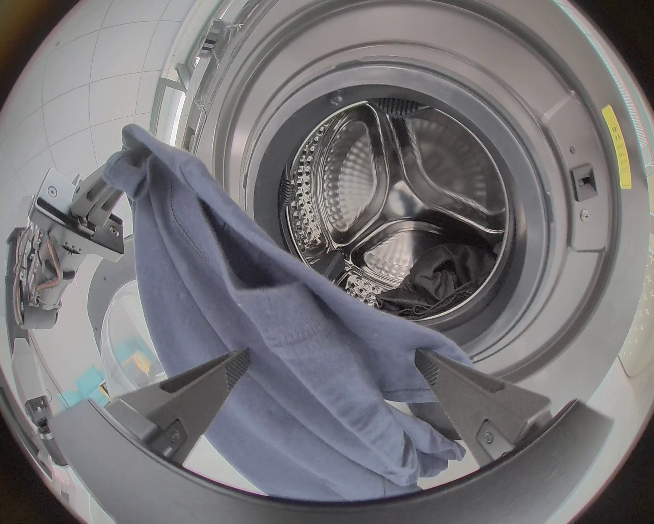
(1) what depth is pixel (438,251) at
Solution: about 248 mm
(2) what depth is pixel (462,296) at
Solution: about 206 mm
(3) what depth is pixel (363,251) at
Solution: about 505 mm
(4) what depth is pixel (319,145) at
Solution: about 403 mm
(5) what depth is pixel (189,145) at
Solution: about 216 mm
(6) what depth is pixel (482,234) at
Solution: about 303 mm
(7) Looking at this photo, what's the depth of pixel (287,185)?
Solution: about 234 mm
